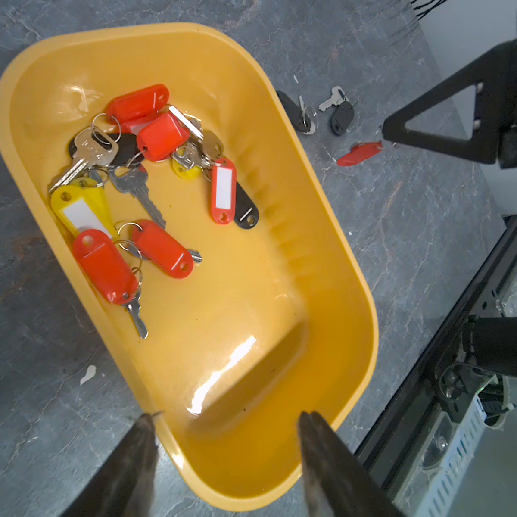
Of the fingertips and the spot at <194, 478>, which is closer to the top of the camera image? the fingertips
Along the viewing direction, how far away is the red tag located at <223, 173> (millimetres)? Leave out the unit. 230
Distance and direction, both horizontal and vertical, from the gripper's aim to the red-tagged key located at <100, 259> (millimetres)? left 79, up 8
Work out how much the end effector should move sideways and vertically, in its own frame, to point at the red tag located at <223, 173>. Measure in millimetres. left 4, up 42
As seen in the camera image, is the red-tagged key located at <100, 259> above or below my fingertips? above
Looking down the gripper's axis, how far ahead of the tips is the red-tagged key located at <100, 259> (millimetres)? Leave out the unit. 98
